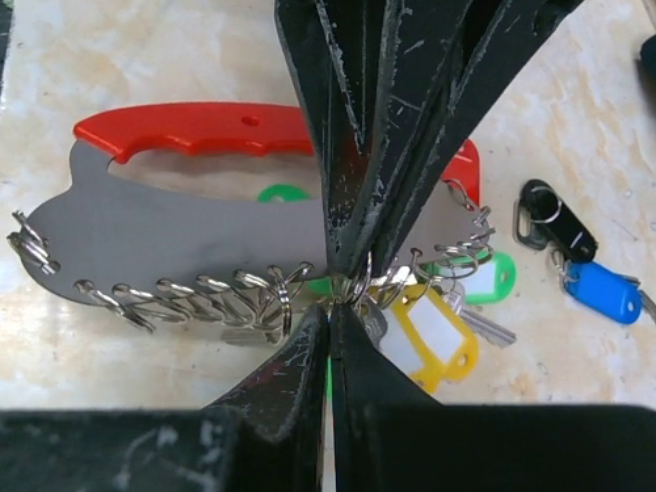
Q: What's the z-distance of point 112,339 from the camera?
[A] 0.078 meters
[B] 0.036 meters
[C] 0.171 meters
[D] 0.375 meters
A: C
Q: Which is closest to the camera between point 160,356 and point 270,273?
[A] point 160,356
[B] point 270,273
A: B
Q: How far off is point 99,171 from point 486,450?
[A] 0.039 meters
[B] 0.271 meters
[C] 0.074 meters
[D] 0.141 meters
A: D
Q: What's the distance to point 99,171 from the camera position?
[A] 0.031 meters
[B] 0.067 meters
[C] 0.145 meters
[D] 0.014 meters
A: C
